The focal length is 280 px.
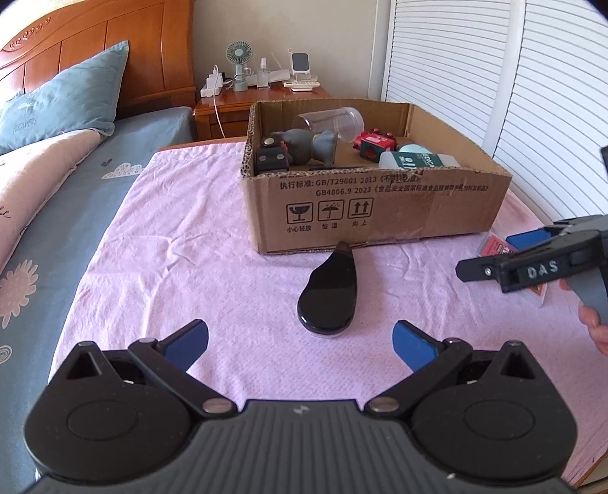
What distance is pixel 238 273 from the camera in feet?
0.740

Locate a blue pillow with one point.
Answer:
[65,106]

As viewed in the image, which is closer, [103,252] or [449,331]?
[449,331]

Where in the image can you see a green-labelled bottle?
(416, 162)

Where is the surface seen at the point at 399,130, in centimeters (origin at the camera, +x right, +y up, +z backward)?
(16.5, 20.6, -41.4)

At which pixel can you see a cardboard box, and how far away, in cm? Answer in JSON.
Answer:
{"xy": [380, 205], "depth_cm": 21.7}

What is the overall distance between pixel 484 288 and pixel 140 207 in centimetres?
37.4

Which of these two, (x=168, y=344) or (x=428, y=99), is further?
(x=428, y=99)

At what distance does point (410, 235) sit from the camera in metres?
0.246

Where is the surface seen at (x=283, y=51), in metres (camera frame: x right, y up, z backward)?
(-0.072, 0.882, -0.988)

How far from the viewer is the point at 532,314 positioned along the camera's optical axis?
0.620 feet

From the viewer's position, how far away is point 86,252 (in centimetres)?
35.9

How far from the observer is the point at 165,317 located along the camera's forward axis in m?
0.194

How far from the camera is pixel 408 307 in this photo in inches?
7.98

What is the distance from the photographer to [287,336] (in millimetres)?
188

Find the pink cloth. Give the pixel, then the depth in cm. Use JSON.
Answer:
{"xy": [182, 258], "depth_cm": 23.6}

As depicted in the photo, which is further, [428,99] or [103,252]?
[428,99]

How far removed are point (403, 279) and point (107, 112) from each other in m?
0.985

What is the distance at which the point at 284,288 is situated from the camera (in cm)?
21.7

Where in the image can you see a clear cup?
[331, 122]

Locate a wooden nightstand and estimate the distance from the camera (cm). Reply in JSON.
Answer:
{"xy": [262, 95], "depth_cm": 87.1}

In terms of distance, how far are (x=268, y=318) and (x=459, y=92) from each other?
860mm

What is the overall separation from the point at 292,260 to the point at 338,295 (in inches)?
2.25
